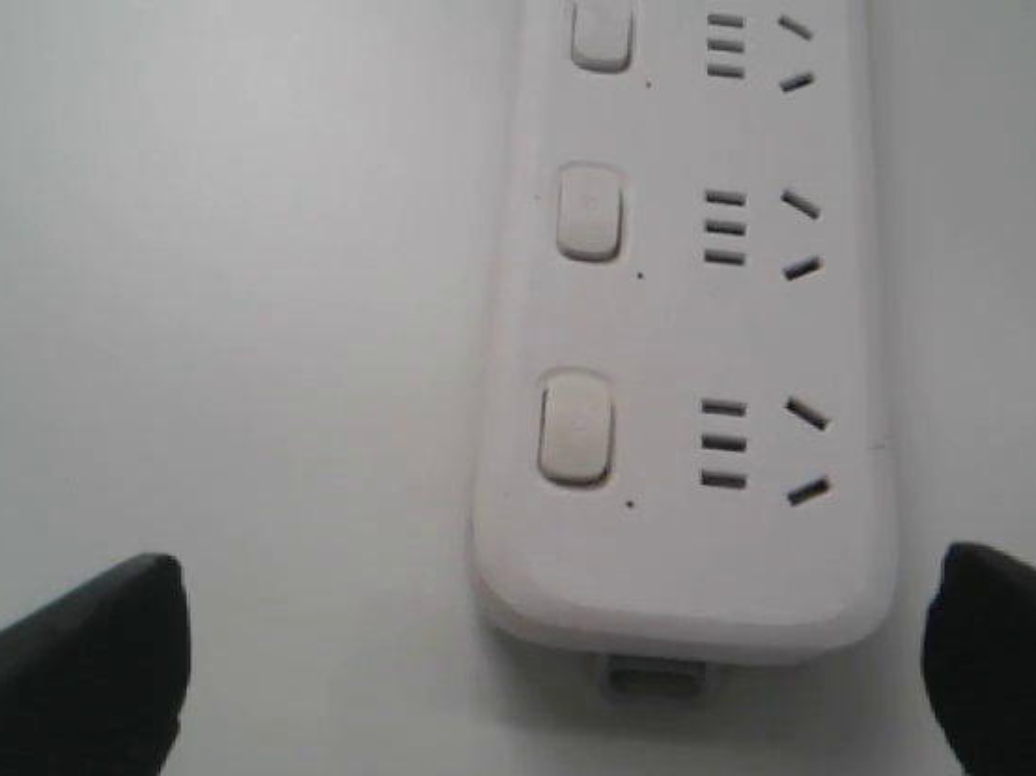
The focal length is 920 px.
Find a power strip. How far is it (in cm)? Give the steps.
Pixel: (682, 495)
Edges: (493, 332), (878, 332)
Span in pixels = 878 - 493 = 385 px
Actual span ≈ 6.7 cm
Distance from the camera = focal length * actual span / span in pixels = 920 * 6.7 / 385 = 16.0 cm
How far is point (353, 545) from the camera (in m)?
0.170
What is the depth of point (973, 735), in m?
0.112
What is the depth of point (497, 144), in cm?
20.2
